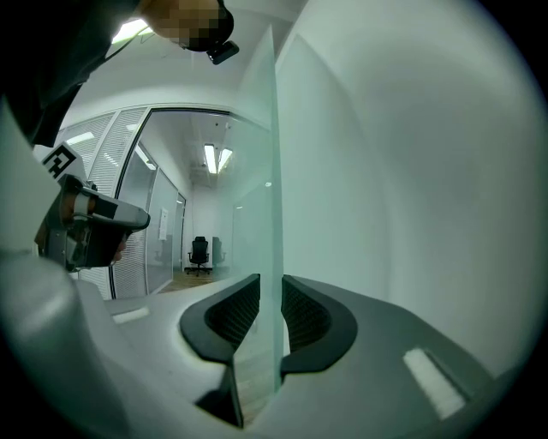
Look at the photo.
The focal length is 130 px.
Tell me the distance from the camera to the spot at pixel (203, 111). Around 94.8 centimetres.
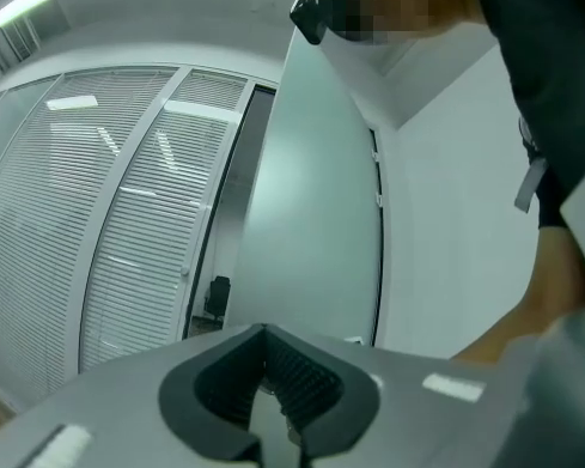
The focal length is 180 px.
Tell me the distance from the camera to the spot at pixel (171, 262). Around 55.8 centimetres.
